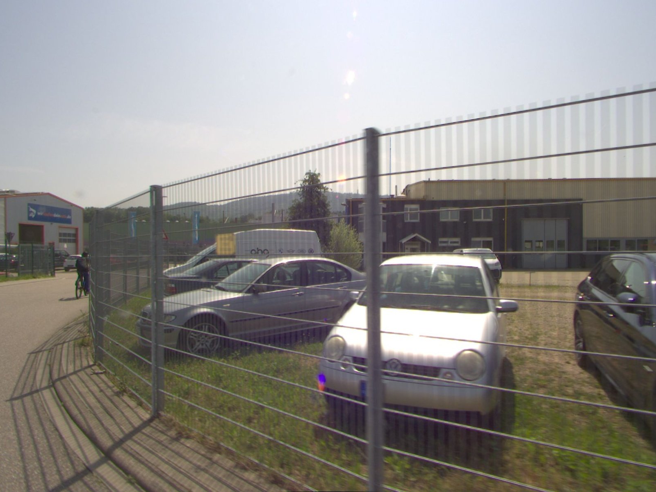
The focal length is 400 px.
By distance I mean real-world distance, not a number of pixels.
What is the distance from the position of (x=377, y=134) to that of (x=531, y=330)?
292 inches

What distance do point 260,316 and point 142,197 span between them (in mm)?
2759

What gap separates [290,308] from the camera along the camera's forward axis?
6435 mm

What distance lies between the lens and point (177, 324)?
5570mm

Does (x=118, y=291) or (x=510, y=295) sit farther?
(x=510, y=295)

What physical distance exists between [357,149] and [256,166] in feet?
2.28

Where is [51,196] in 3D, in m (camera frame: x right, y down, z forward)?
(-36.86, -6.34, 53.72)

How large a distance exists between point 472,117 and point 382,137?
48 centimetres

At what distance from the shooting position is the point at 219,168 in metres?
2.94

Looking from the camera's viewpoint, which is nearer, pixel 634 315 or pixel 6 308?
pixel 634 315

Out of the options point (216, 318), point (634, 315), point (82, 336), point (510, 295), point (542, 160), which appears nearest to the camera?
point (542, 160)

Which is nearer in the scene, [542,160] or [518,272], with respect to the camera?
[542,160]

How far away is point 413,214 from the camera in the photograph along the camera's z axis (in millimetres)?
2045

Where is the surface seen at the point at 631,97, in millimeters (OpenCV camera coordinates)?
(1161, -545, 1551)

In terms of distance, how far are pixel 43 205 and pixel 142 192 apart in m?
59.9

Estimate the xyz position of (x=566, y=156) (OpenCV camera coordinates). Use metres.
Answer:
(0.99, -0.36, 1.68)

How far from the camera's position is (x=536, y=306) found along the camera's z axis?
1209 centimetres

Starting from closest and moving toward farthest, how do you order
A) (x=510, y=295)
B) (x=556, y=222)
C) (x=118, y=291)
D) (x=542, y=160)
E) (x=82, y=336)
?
(x=542, y=160) → (x=118, y=291) → (x=82, y=336) → (x=510, y=295) → (x=556, y=222)

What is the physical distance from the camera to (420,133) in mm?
2027

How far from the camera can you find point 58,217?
55.1 meters

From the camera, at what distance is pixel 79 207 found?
59457 millimetres

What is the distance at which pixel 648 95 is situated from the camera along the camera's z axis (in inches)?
60.9

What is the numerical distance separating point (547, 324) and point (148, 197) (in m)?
8.23
